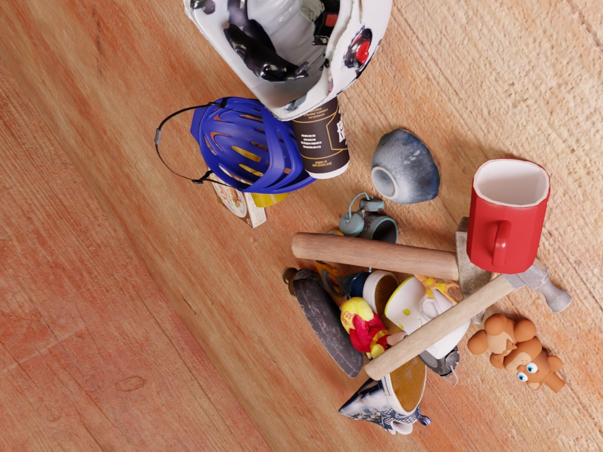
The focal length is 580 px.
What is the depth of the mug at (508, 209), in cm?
62.0
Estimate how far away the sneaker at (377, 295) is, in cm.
103.1
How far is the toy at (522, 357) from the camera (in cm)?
76.8
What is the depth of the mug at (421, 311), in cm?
87.6
